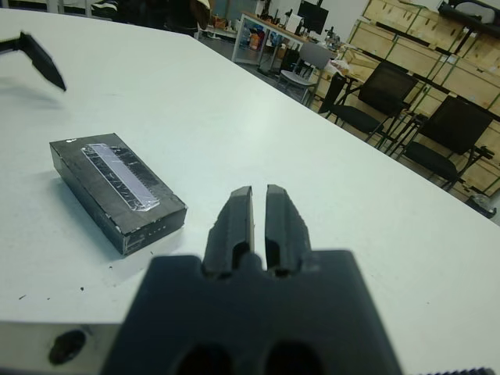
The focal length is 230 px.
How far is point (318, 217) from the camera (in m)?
0.292
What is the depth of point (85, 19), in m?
0.598
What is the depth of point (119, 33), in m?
0.586
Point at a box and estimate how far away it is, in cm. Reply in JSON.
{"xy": [117, 192], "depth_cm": 18.8}
